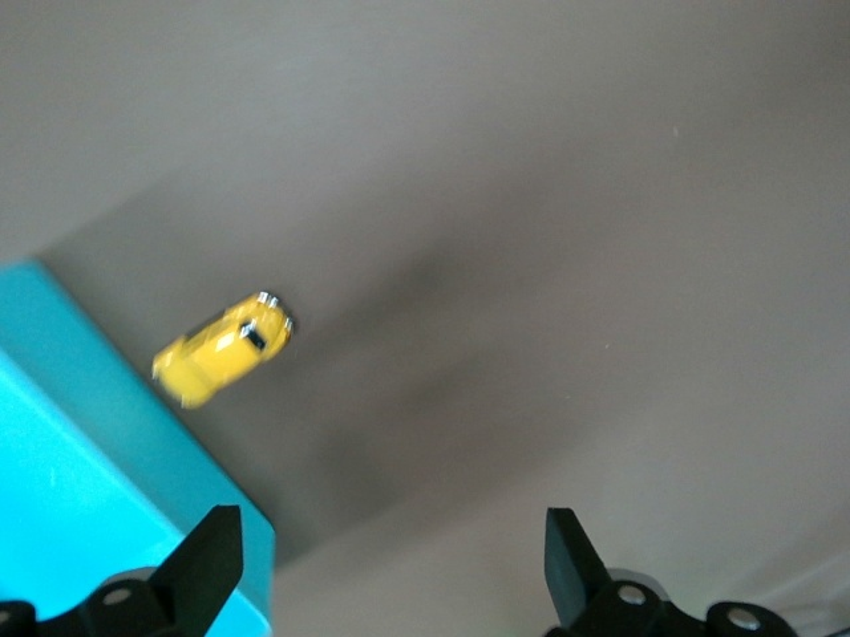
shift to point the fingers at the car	13.9 centimeters left; 2.8 centimeters up
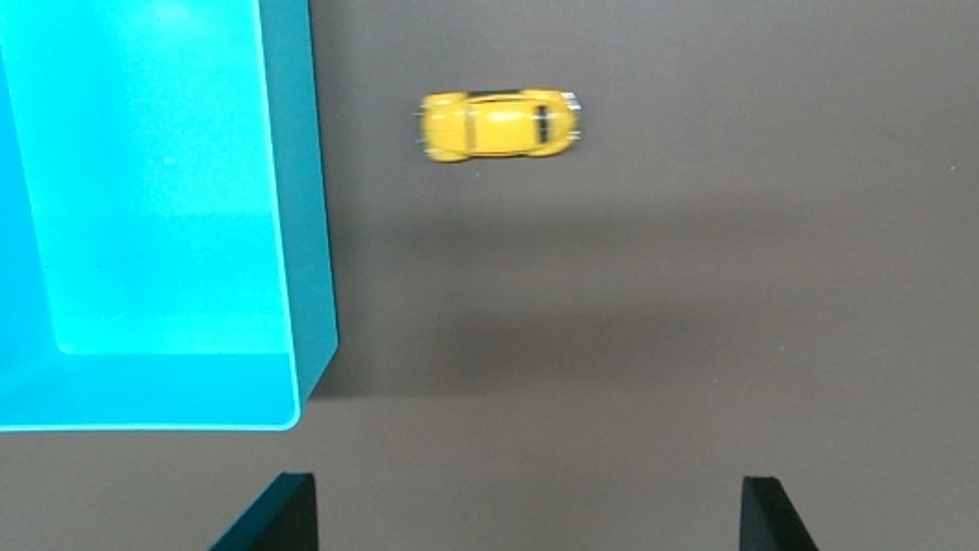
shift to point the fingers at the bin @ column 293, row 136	17.3 centimeters left; 8.9 centimeters up
